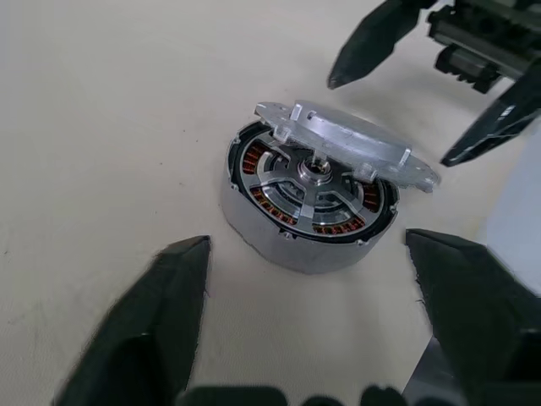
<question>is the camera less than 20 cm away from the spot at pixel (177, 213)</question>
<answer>yes</answer>
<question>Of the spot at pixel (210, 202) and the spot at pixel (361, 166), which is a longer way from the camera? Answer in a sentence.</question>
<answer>The farther one is the spot at pixel (210, 202).</answer>
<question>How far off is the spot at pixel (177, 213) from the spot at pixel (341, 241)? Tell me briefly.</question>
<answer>roughly 8.4 cm</answer>
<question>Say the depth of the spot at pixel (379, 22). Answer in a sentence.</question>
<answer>The spot at pixel (379, 22) sits about 16.9 cm away.</answer>
